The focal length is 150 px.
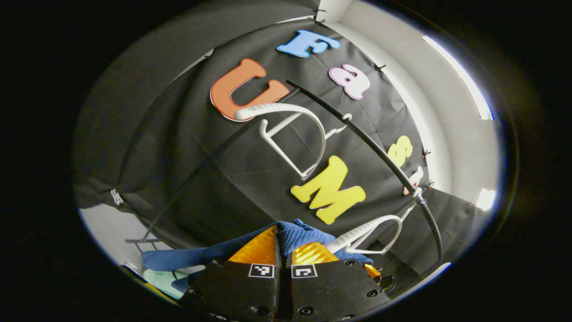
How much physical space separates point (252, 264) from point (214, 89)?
64.3 centimetres

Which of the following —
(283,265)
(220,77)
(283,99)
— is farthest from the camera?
(220,77)

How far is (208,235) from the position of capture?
2.095 ft

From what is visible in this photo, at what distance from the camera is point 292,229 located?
117 mm

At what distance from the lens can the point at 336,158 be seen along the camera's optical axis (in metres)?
0.57

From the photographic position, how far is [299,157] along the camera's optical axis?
573 mm

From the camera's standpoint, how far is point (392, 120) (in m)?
0.60

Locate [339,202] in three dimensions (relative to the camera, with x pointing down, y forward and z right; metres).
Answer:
(0.216, 0.625, 0.263)

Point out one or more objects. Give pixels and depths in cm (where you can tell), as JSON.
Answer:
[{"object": "blue knitted garment", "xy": [295, 235], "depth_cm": 10.8}, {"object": "bright light strip", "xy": [460, 76]}, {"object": "black rail", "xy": [380, 152], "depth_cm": 23.4}, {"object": "black cloth wall", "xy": [187, 147], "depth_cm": 52.2}]

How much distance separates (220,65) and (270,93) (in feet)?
0.94

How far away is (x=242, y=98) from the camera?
0.50m

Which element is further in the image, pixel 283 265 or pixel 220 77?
pixel 220 77

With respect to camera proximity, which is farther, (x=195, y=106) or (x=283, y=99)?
(x=195, y=106)

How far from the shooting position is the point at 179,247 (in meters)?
0.60

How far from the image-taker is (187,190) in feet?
1.83

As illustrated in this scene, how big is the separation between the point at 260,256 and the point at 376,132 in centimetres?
76.4

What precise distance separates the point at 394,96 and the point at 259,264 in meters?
1.00

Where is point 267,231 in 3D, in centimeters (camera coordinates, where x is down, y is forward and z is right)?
(7.4, 12.1, -1.7)
